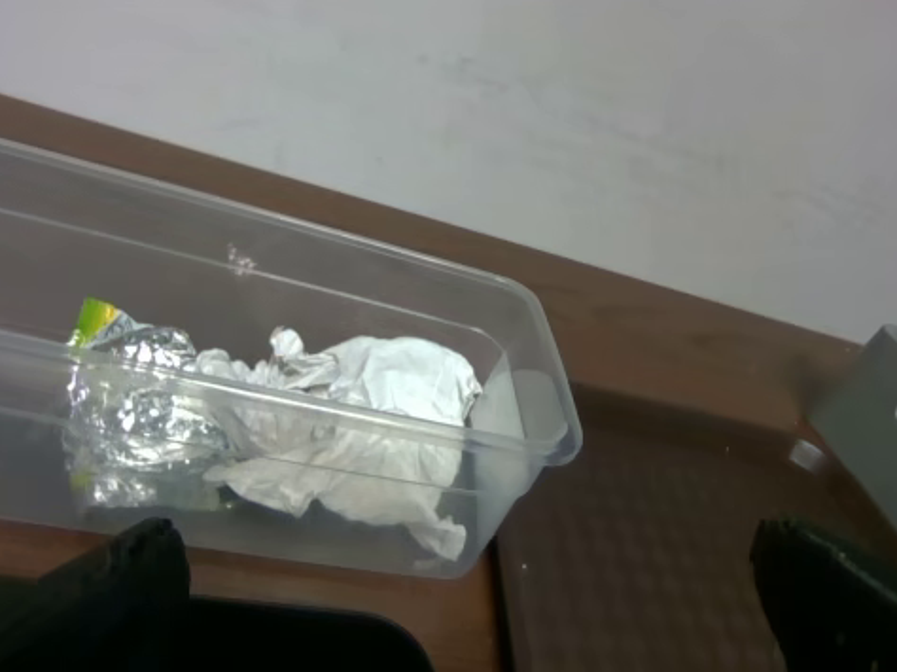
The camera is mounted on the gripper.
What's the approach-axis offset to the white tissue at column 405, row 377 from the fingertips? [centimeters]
~20.6cm

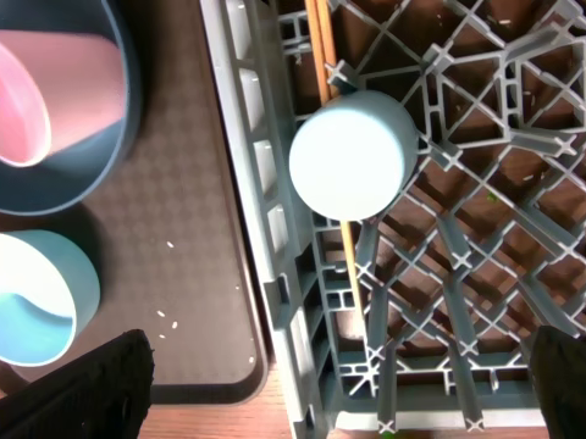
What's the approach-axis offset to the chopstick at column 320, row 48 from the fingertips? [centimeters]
~20.9cm

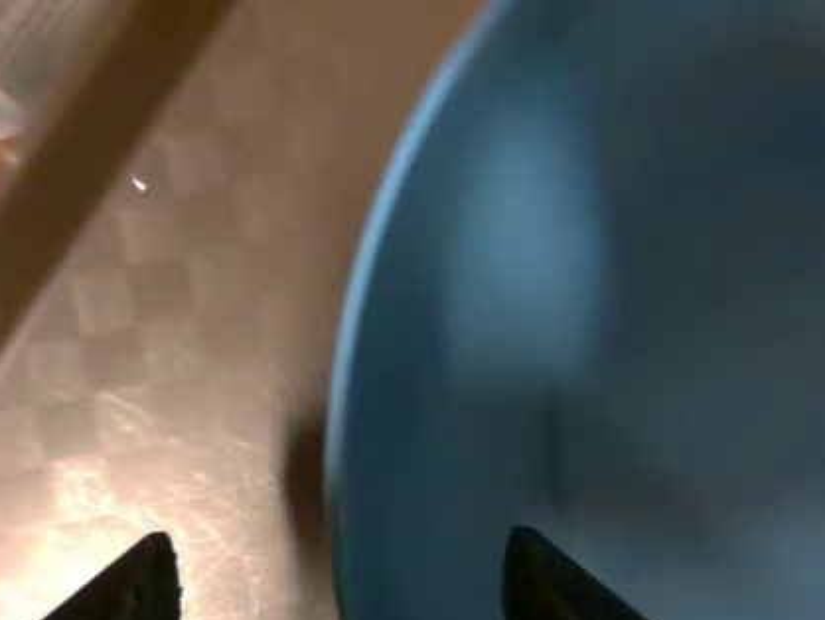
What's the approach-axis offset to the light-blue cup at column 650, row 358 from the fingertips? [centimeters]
~4.4cm

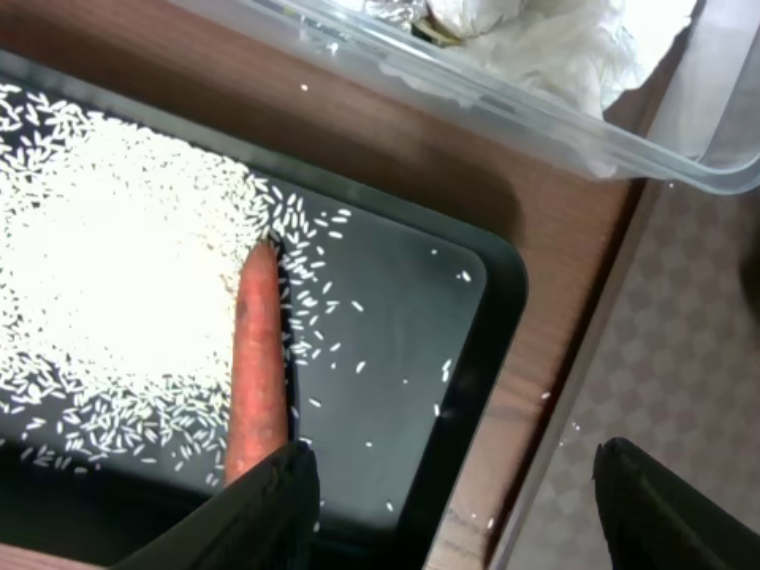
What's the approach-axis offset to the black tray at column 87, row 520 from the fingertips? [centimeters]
~9.3cm

